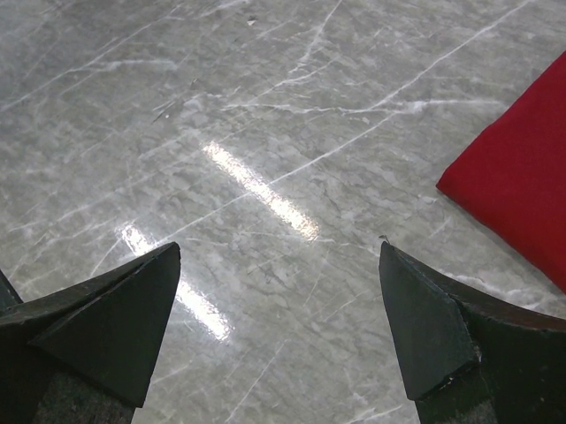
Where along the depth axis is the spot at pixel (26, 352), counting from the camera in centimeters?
6.4 cm

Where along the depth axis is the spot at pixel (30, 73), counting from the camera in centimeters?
47.1 cm

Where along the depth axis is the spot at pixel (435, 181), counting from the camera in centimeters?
33.6 cm

